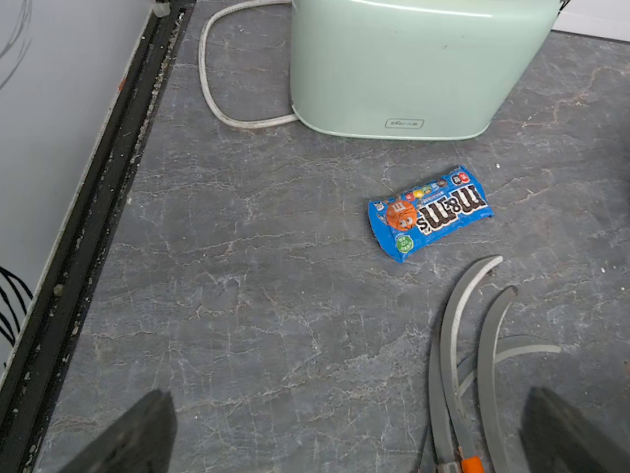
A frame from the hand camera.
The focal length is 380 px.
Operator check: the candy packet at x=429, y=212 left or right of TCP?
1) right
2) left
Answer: 1
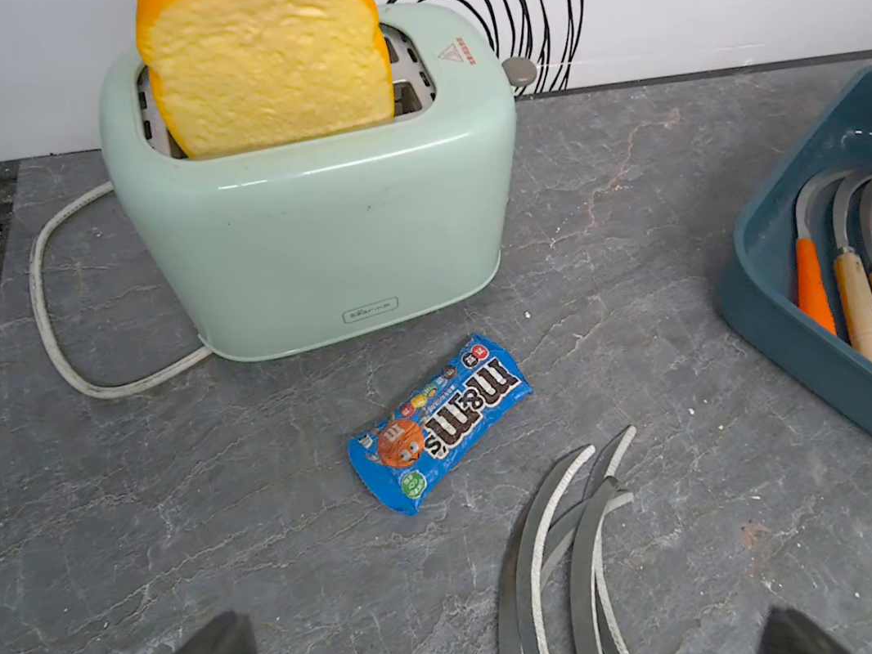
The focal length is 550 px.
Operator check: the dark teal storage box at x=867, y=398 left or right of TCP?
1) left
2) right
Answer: 2
